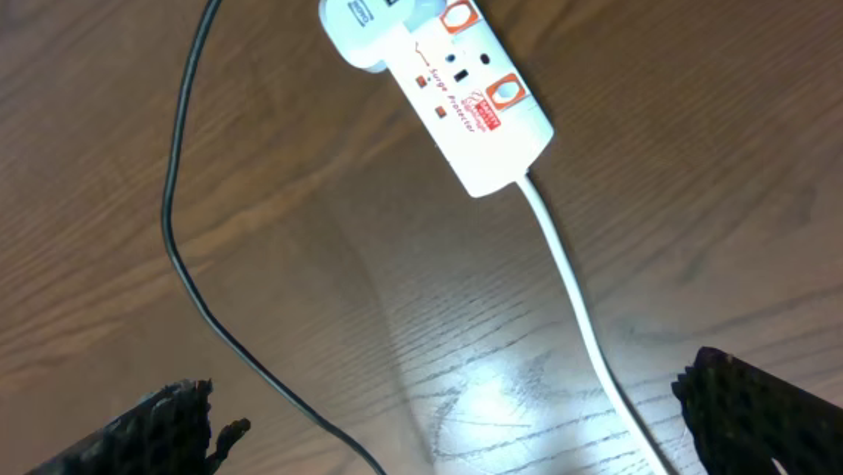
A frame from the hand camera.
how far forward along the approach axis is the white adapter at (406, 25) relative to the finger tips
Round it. About 0.21 meters
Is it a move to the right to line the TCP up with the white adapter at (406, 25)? No
